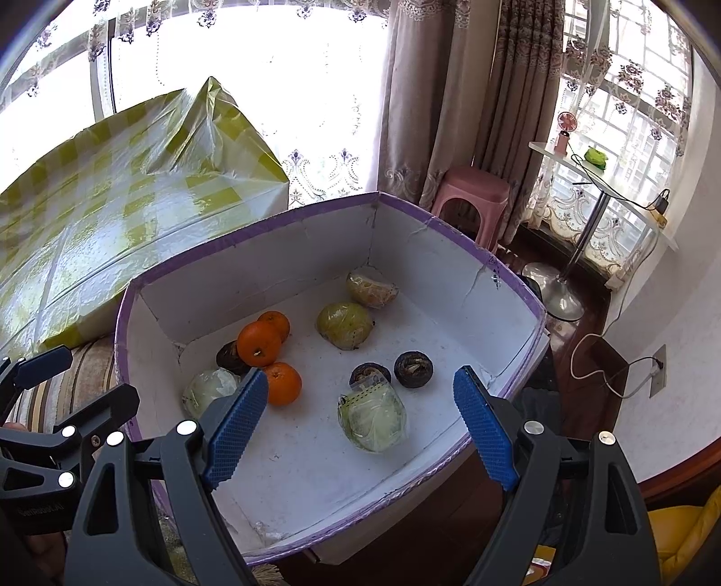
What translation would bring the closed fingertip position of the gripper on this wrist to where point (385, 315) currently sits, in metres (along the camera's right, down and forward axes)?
(0.026, -0.016, 0.207)

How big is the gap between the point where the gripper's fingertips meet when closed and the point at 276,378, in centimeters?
13.7

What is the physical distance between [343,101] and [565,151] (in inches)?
36.14

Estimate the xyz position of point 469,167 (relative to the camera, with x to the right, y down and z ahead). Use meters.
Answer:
(0.489, -0.606, 1.104)

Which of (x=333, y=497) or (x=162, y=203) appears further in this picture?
(x=162, y=203)

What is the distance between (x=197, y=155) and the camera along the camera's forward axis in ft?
1.164

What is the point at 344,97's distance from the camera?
0.824 metres

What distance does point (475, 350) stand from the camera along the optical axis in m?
0.296

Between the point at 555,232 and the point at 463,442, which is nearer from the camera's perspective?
the point at 463,442

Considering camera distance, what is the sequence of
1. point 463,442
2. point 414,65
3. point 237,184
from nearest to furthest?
point 463,442 → point 237,184 → point 414,65

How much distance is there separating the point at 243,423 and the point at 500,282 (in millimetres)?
248

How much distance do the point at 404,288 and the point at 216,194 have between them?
0.916 ft

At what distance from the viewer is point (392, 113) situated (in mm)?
861

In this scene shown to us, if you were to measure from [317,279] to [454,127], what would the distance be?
0.888 m

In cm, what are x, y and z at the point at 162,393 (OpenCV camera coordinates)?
(-17.4, 8.2, 18.5)

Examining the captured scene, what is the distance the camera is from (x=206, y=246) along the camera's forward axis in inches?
9.02

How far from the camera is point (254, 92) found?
0.641 metres

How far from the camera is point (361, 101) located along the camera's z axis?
86.6cm

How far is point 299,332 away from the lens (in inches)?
12.24

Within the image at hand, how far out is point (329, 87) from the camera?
2.513ft

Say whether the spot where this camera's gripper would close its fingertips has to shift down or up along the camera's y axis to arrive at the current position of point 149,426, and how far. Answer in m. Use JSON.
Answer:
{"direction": "down", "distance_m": 0.050}

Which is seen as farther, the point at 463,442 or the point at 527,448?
the point at 463,442

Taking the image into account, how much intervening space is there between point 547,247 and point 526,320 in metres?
1.594

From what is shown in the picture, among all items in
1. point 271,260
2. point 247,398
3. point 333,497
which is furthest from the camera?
point 271,260

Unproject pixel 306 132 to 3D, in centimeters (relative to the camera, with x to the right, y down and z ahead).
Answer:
(-20.3, -60.6, 86.5)

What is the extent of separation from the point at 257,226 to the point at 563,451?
0.934 feet

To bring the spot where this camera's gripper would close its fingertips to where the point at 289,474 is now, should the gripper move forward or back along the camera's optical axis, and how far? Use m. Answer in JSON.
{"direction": "forward", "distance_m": 0.074}
